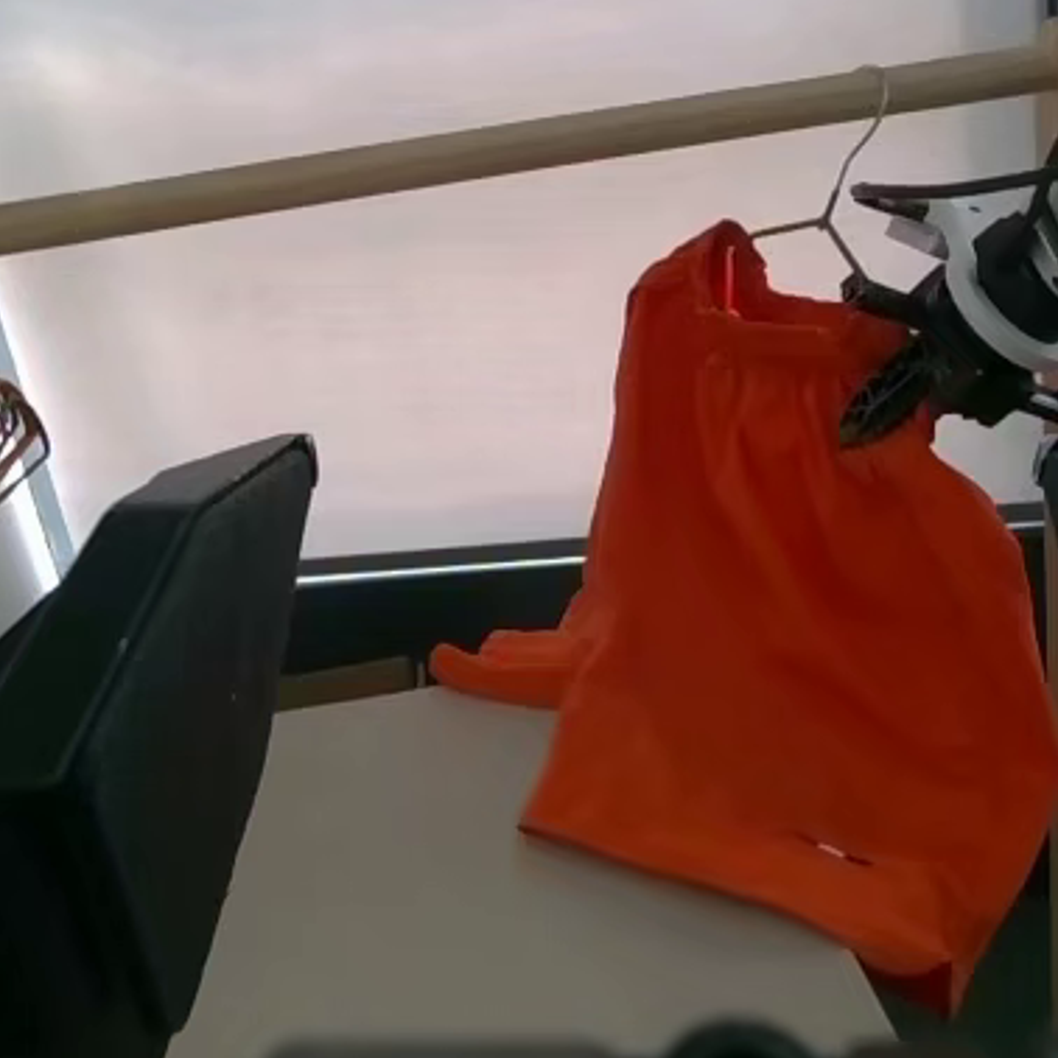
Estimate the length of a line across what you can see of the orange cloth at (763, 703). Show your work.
Actual size ~ 24.5 cm
Edge pixels: (670, 875), (922, 414)
Size in pixels = sqrt((922 - 670)**2 + (875 - 414)**2) = 525 px
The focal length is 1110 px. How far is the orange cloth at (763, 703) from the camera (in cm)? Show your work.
Distance = focal length * actual size / size in pixels = 1110 * 24.5 / 525 = 51.8 cm
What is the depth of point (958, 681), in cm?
54.3
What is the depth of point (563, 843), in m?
0.523
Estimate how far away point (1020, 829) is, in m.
0.520
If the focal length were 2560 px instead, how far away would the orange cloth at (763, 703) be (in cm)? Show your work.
Distance = focal length * actual size / size in pixels = 2560 * 24.5 / 525 = 119.5 cm
